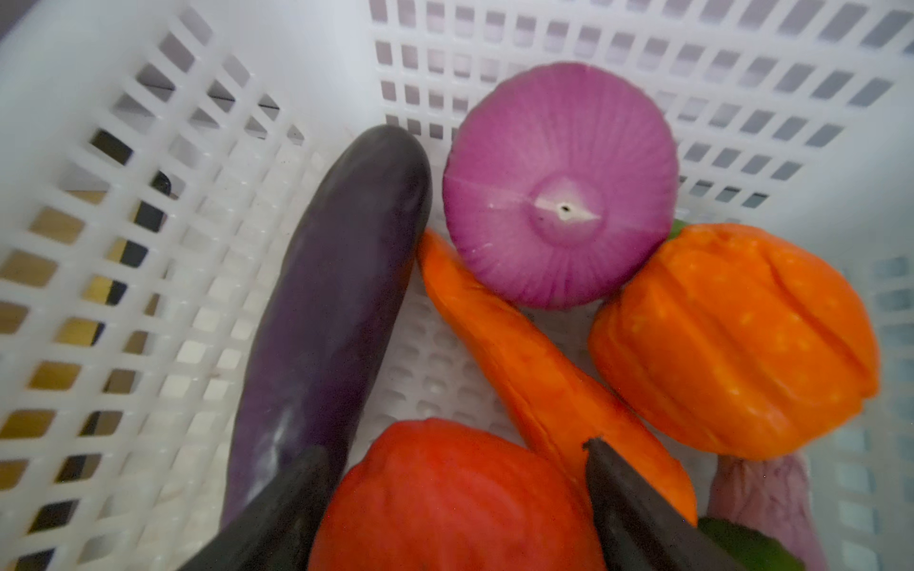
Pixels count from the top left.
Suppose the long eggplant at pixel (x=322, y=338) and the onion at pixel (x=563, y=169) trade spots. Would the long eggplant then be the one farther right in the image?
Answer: yes
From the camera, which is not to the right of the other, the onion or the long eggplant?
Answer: the long eggplant
